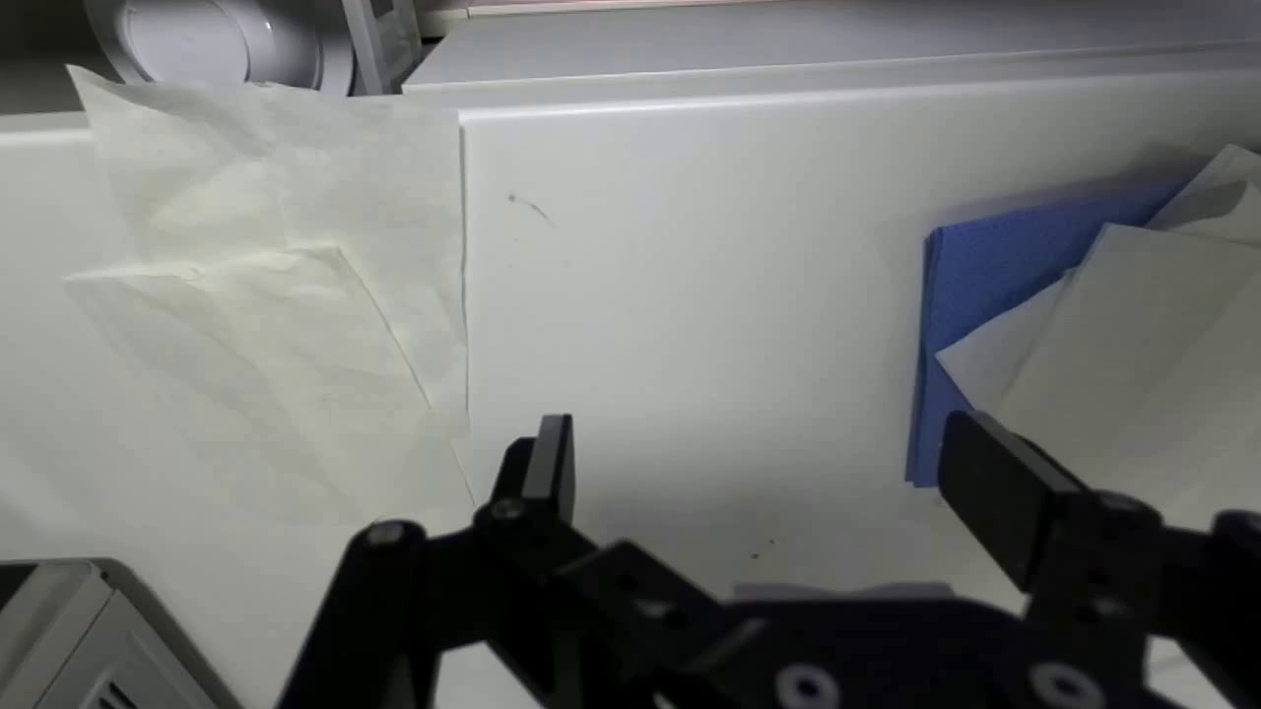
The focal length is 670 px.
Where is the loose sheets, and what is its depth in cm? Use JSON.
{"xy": [286, 326], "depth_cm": 34.7}
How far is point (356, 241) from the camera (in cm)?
31.7
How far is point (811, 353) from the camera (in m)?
0.36
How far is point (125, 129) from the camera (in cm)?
28.5
